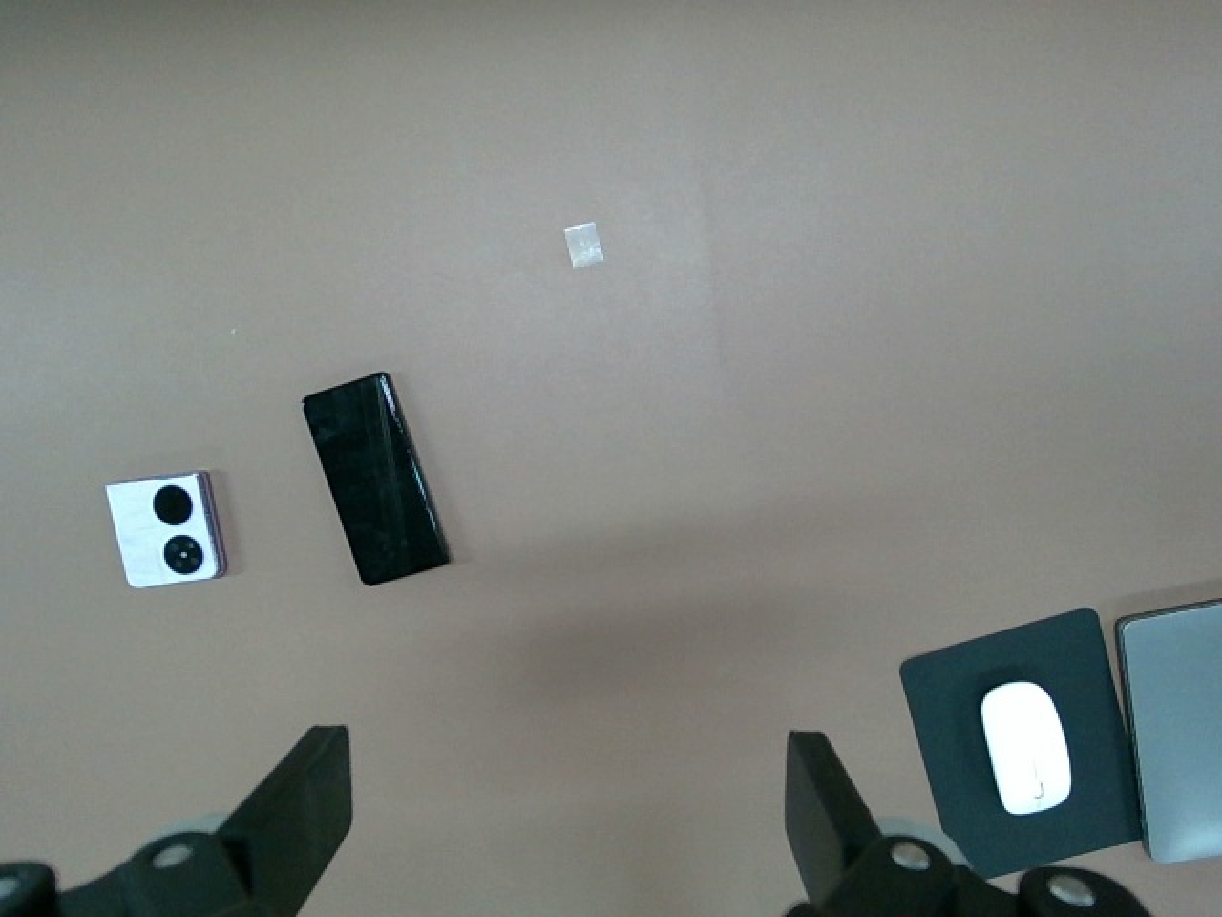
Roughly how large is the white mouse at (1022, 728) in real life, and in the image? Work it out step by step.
Physical size ≈ 10.8 cm
Endpoints: (1012, 682), (1041, 810)
Size in the image = sqrt((1041 - 1012)^2 + (810 - 682)^2) = 131 px
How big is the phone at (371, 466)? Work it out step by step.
Physical size ≈ 15.3 cm
Endpoints: (344, 385), (408, 573)
Size in the image = sqrt((408 - 344)^2 + (573 - 385)^2) = 199 px
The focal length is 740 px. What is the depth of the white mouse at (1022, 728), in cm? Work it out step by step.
Depth = focal length * physical size / size in the image = 740 * 10.8 / 131 = 61.0 cm
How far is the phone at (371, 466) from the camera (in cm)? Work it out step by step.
Depth = focal length * physical size / size in the image = 740 * 15.3 / 199 = 56.9 cm
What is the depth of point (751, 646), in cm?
59.1
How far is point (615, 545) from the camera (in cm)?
58.3
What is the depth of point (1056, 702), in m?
0.589
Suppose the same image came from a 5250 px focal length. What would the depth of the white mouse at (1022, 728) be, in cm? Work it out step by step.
Depth = focal length * physical size / size in the image = 5250 * 10.8 / 131 = 432.8 cm
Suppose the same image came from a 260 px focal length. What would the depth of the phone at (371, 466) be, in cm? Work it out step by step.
Depth = focal length * physical size / size in the image = 260 * 15.3 / 199 = 20.0 cm
